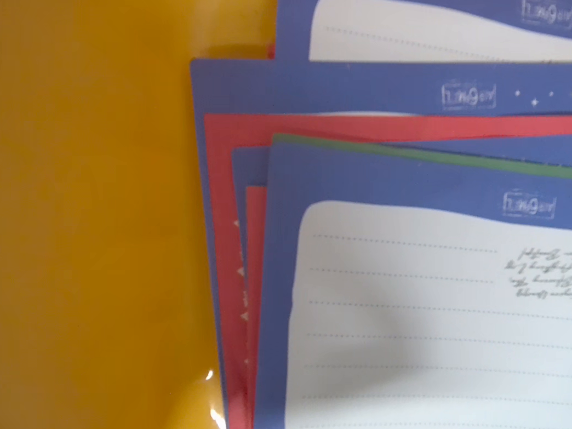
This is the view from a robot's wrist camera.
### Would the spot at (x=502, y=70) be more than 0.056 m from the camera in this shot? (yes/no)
Yes.

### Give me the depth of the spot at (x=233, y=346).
0.124 m.

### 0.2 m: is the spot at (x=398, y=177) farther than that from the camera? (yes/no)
No.

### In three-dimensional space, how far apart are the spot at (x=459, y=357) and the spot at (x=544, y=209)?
0.053 m.

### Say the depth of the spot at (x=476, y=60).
0.101 m.

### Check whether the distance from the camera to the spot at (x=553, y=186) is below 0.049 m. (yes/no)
No.

